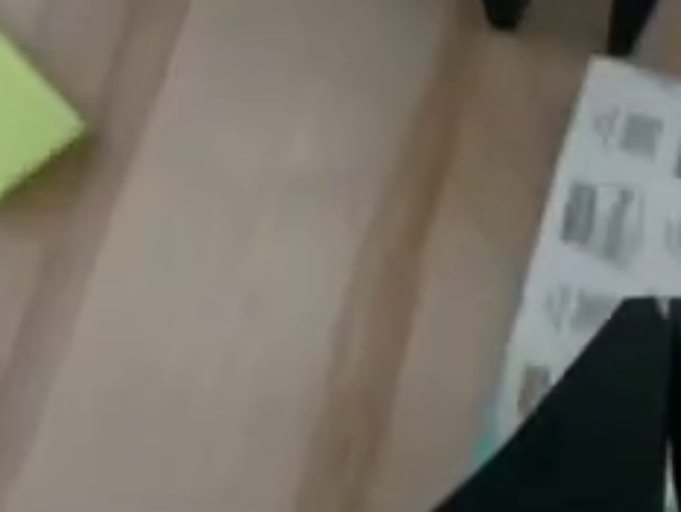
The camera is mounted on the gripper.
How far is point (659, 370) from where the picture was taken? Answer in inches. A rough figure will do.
Looks like 3 inches.
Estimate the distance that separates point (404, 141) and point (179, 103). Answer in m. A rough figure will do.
Approximately 0.04 meters.
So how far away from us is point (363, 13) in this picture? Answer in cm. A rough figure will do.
Roughly 16 centimeters.
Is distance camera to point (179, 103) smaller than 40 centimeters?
Yes
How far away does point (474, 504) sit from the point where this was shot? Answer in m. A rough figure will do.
About 0.06 meters from the camera.
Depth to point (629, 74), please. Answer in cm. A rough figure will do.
Point (629, 74) sits about 15 centimeters away.
